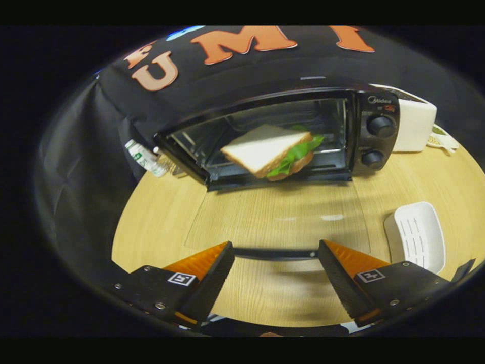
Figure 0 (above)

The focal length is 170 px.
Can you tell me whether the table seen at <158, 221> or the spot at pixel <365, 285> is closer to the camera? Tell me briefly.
The spot at pixel <365, 285> is nearer the lens.
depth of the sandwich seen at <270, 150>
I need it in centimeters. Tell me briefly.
23.7 cm or so.
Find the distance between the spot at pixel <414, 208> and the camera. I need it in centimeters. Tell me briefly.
12.0 cm from the camera.
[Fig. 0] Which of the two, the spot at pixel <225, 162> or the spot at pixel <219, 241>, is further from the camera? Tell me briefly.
That would be the spot at pixel <225, 162>.
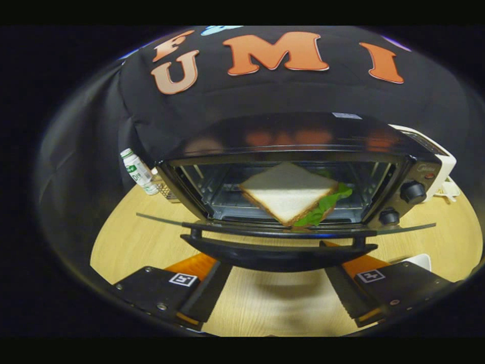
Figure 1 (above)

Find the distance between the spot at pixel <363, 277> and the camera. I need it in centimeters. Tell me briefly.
Maybe 5.8 cm.
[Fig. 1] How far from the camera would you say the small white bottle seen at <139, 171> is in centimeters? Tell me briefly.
About 49.0 cm.
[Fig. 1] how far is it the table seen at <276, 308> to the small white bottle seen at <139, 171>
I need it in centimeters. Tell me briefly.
Looks like 56.9 cm.
